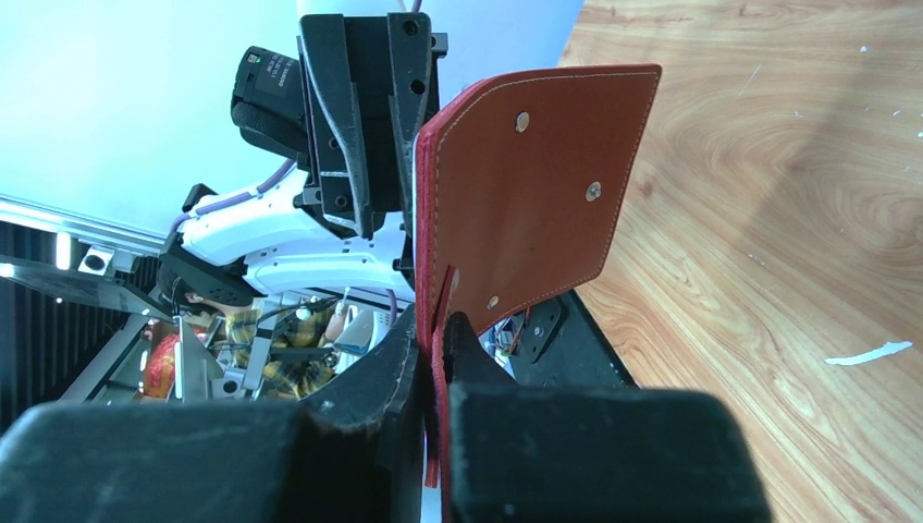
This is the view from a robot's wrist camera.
Q: What advance is still needed to bring the fingertips level with the red cover seen at (520,184)? No need to be exact.
A: 3 centimeters.
Q: Sideways adjustment for the red cover seen at (520,184)? No need to be exact.
A: 3 centimeters to the right.
